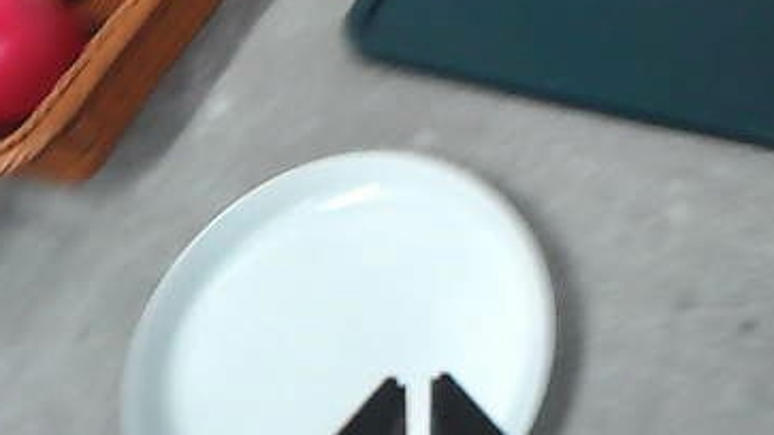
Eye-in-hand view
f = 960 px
**what sideways move puts the gripper in line with the tomato at pixel 20,39? (Unit: cm) A rough figure will do. Return JSON. Count right as positive.**
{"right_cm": -20}

**Is the gripper to the left of the basket at pixel 148,7 in the image? Return JSON.**
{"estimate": false}

**Please report the distance between the fingertips and the white plate at pixel 369,265. (Unit: cm) A rough figure will do. Return JSON.**
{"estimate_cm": 30}

